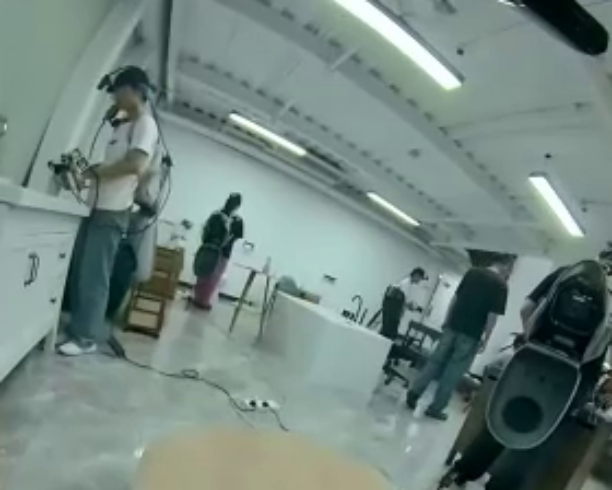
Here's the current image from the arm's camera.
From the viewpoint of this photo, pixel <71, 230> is 1.57 m away.
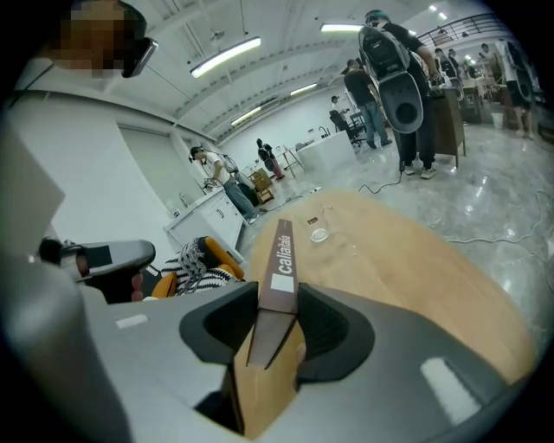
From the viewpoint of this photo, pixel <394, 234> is 0.23 m away.
